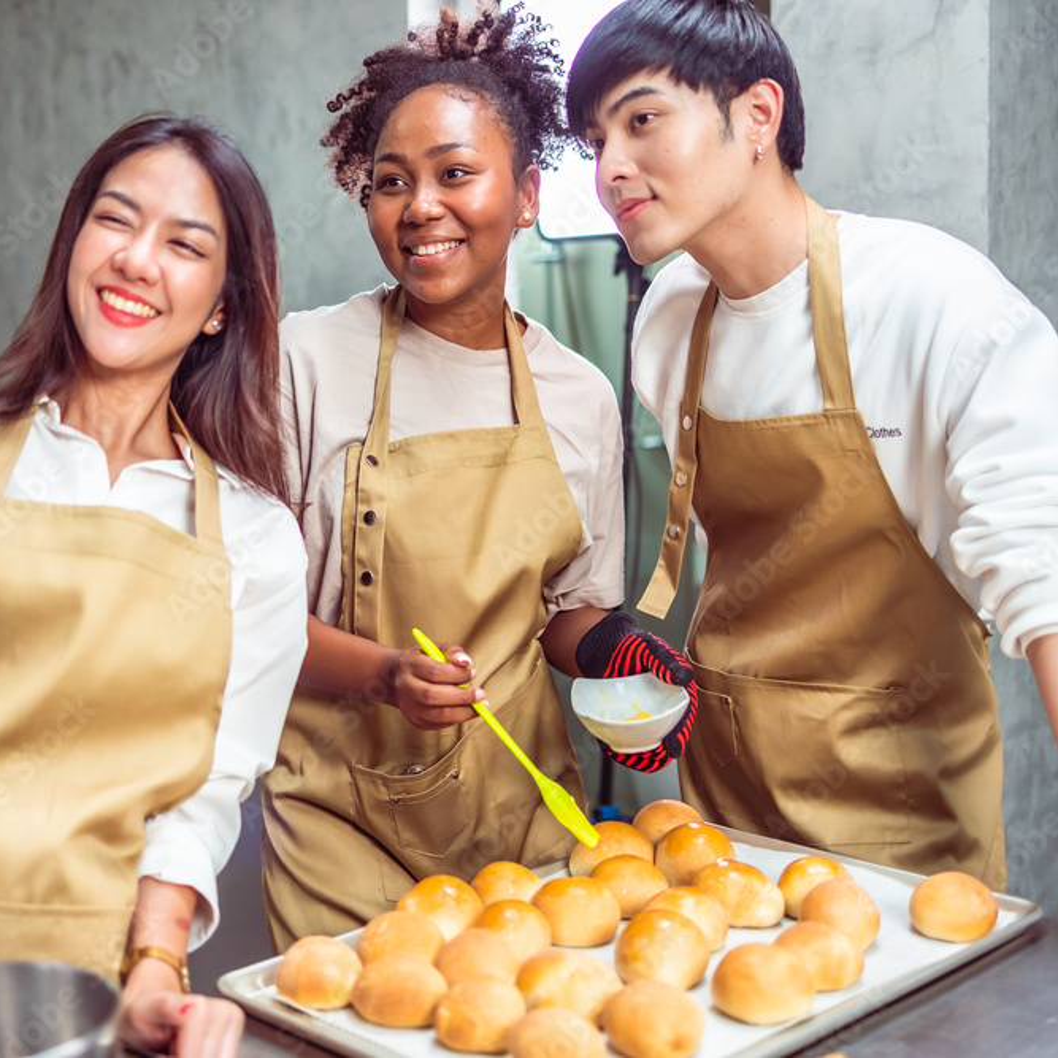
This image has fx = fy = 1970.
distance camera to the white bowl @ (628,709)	1.68 meters
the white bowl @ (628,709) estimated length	0.10 meters
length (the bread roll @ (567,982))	0.07 meters
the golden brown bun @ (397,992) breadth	0.06 meters
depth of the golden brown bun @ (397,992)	1.32 meters
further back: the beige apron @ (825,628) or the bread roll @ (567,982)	the beige apron
